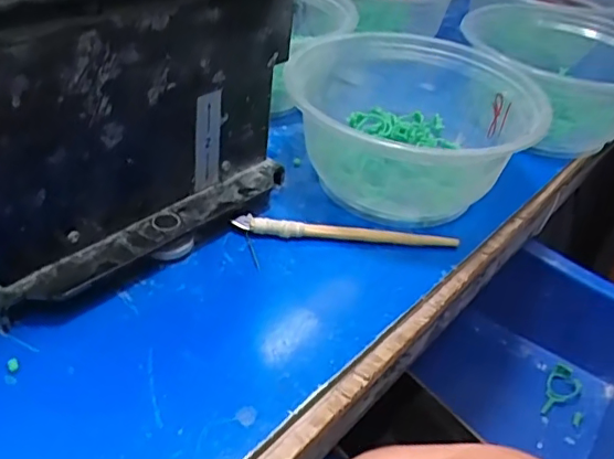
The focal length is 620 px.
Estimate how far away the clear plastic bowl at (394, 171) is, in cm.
34.1
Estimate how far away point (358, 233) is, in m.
0.31
